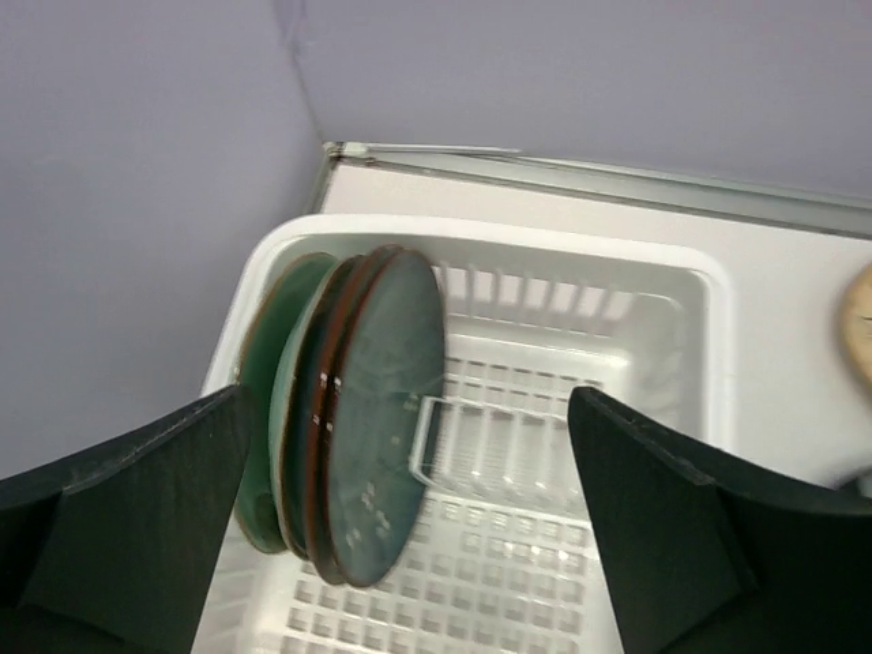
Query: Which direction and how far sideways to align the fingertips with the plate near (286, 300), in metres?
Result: About 0.08 metres to the left.
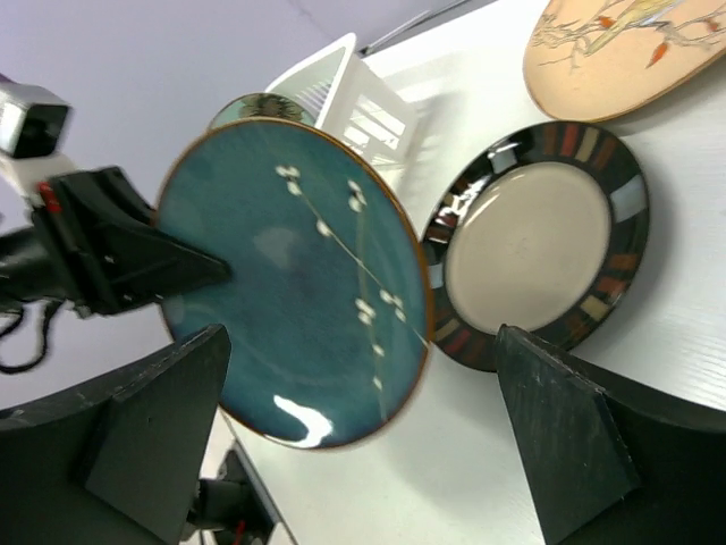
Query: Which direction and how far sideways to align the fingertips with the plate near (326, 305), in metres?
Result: About 0.02 metres to the left.
